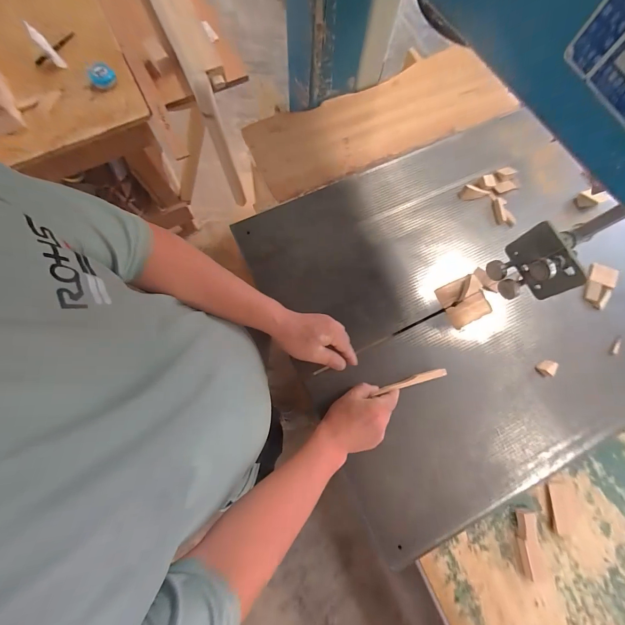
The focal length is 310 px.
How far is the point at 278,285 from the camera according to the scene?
0.587m

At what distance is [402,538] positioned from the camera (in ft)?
1.610

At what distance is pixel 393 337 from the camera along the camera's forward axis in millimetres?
574

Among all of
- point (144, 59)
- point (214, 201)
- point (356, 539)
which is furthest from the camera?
point (214, 201)

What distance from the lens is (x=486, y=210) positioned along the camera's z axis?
0.635 m

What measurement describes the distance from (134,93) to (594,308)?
1.149m

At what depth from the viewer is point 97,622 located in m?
0.176

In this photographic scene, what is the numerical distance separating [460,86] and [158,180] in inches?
39.09

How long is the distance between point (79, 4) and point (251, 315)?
1.057 meters

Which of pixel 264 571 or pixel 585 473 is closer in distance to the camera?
pixel 264 571

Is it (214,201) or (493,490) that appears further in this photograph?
(214,201)

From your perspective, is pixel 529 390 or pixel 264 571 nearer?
pixel 264 571

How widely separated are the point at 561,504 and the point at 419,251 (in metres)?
0.581

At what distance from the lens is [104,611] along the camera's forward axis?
0.181 m

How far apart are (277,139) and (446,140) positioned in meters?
0.366

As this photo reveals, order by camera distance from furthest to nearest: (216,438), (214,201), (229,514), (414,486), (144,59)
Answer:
(214,201)
(144,59)
(414,486)
(229,514)
(216,438)

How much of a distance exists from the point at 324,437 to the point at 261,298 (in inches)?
8.79

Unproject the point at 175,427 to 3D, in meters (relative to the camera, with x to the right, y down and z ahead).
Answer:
(-0.116, 0.097, 0.259)

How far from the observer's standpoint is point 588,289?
0.605 metres

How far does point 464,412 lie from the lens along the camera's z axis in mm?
548

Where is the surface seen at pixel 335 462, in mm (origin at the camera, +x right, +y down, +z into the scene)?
(33, 217, 443)

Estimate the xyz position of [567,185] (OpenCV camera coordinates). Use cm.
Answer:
(54.4, -27.2, 65.6)

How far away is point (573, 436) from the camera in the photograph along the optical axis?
0.543m
